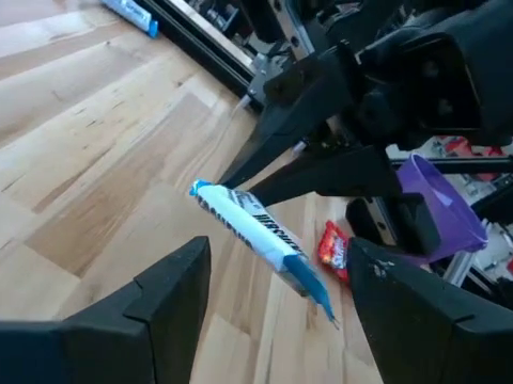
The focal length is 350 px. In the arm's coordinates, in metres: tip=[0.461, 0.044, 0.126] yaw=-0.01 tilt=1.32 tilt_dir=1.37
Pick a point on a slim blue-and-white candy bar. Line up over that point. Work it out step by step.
Slim blue-and-white candy bar: pixel (235, 207)
Spot straight below the gripper: (283, 255)
Offset right in the picture ~ -0.017 m
Offset up in the picture ~ 0.013 m
Picture right, in the arm's axes = (cos(yaw), sin(yaw)) = (cos(-0.01), sin(-0.01)) = (1.000, -0.010)
Picture up, in the arm's axes = (-sin(yaw), cos(yaw)) = (0.010, 1.000)
Move = offset right * picture right + offset up * picture up = -0.017 * (1.000, -0.010) + 0.013 * (0.010, 1.000) = (-0.017, 0.013) m
New position = tip + move = (0.461, 0.044) + (-0.017, 0.013) = (0.444, 0.057) m
Distance to move = sqrt((-0.017)**2 + 0.013**2) = 0.021 m
Lined up already (within 0.02 m)? 0.021 >= 0.02, so no
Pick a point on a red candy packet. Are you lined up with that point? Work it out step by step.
Red candy packet: pixel (332, 243)
Spot straight below the gripper: (283, 255)
Offset right in the picture ~ 0.195 m
Offset up in the picture ~ 0.209 m
Picture right, in the arm's axes = (cos(yaw), sin(yaw)) = (cos(-0.01), sin(-0.01)) = (1.000, -0.010)
Picture up, in the arm's axes = (-sin(yaw), cos(yaw)) = (0.010, 1.000)
Move = offset right * picture right + offset up * picture up = 0.195 * (1.000, -0.010) + 0.209 * (0.010, 1.000) = (0.197, 0.207) m
New position = tip + move = (0.461, 0.044) + (0.197, 0.207) = (0.658, 0.251) m
Distance to move = sqrt(0.197**2 + 0.207**2) = 0.286 m
Lined up (within 0.02 m)? 0.286 >= 0.02, so no
